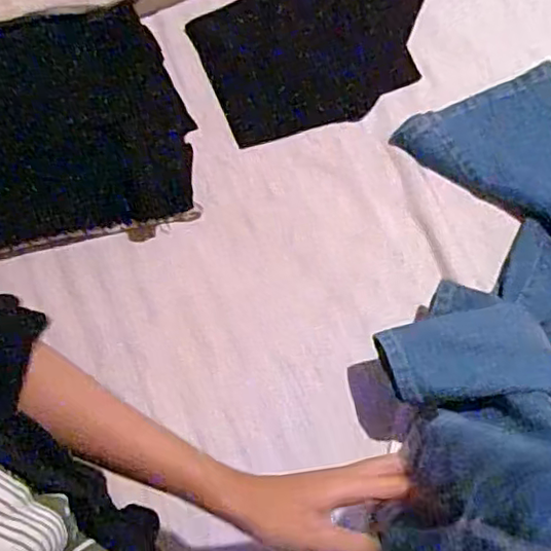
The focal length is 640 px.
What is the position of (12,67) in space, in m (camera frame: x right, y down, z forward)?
(-0.284, -0.225, 0.680)

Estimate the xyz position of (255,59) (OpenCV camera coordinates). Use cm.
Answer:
(-2.3, -24.4, 72.8)

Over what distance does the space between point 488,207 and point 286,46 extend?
0.931ft

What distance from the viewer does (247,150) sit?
0.698 metres

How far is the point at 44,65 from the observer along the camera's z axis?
0.686 metres

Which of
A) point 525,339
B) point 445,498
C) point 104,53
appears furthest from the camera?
point 104,53

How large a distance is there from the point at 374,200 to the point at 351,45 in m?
0.183

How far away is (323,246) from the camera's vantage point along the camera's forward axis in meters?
0.671

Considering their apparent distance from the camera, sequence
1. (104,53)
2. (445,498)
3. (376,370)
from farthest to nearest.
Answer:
(104,53) > (376,370) > (445,498)

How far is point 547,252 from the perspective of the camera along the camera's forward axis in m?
0.677

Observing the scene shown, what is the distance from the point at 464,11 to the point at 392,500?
0.600 metres

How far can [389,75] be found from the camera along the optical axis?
734 mm

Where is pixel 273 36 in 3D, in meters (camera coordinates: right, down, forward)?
(-0.003, -0.269, 0.730)

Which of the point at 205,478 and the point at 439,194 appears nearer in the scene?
the point at 205,478

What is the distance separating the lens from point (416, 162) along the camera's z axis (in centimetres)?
69.8

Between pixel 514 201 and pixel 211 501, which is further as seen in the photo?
pixel 514 201

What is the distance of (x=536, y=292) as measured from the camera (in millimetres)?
666

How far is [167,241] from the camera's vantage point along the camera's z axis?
659 millimetres

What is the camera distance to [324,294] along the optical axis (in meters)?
0.651

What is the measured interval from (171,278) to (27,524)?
404 mm

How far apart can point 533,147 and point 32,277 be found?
534mm

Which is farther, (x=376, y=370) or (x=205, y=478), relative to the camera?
(x=376, y=370)

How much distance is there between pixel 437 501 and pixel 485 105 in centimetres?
46.9
